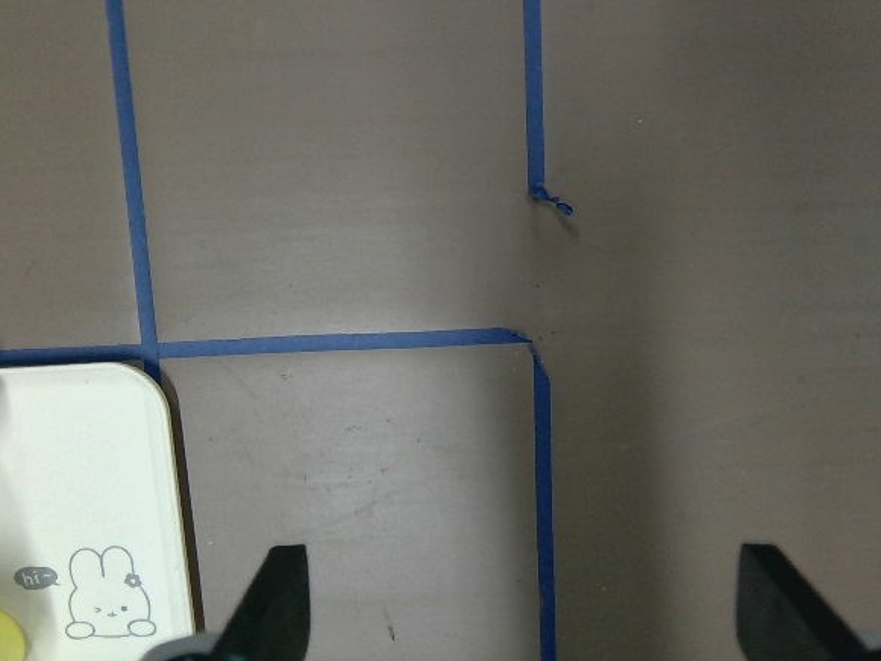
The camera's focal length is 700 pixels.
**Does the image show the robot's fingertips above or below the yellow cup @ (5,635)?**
Above

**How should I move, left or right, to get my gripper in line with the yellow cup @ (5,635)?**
Left

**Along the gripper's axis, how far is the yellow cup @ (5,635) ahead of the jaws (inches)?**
10.2 inches

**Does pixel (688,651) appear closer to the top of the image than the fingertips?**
No

